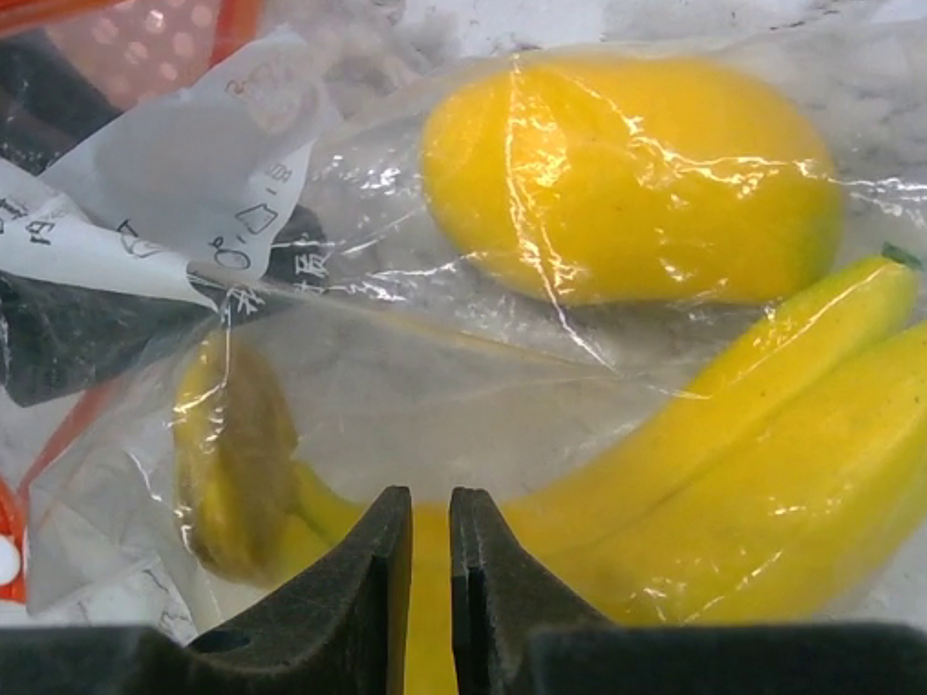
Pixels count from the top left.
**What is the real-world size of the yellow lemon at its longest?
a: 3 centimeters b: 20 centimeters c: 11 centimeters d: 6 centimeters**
c

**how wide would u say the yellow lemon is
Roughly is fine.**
6 centimeters

